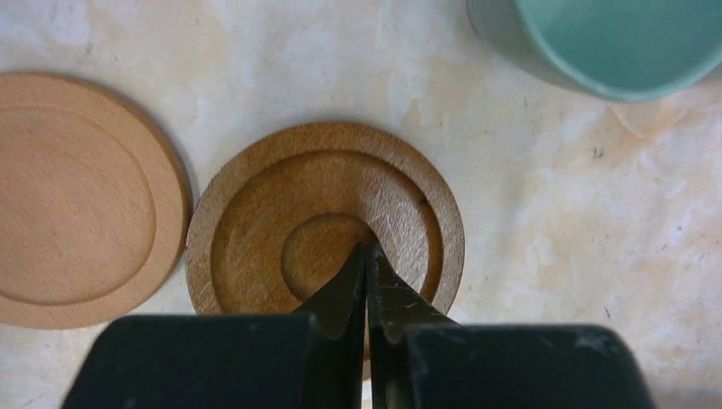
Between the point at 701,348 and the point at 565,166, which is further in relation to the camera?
the point at 701,348

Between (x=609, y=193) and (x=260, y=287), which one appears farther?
(x=609, y=193)

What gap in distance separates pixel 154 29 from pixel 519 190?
0.16 m

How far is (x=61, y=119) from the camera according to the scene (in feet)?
0.40

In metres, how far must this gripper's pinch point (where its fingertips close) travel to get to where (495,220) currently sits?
0.06

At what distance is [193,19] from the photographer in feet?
0.42

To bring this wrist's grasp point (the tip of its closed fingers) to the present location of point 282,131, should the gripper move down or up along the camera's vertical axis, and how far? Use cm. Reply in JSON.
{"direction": "up", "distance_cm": 4.6}

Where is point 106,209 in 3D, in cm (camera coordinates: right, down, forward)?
(-9.3, 0.2, 13.0)

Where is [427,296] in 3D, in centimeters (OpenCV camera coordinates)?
(2.6, 3.9, 15.7)

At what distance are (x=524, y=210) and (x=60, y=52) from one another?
18.9cm

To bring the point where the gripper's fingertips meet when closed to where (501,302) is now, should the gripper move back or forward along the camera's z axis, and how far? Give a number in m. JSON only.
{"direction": "forward", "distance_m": 0.026}

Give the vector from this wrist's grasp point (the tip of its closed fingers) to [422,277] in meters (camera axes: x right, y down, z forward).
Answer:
(0.023, 0.011, 0.006)

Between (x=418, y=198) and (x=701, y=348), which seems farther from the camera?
(x=701, y=348)

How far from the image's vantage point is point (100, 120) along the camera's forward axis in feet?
0.41

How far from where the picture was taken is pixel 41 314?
13.2 cm

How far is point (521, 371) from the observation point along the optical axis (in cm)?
3.1

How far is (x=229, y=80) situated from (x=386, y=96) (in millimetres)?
59

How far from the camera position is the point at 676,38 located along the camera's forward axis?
0.11 metres

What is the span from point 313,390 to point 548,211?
16.6 cm

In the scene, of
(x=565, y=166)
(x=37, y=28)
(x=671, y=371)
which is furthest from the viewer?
(x=671, y=371)

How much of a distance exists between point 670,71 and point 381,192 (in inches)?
3.82

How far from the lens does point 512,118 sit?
0.518 ft

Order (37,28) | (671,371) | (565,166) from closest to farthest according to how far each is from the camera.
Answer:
1. (37,28)
2. (565,166)
3. (671,371)

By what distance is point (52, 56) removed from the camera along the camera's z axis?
0.12 m

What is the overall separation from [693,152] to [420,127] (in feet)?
0.47

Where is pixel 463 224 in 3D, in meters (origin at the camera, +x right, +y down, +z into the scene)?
(0.043, 0.009, 0.163)

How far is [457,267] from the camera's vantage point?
0.16 meters
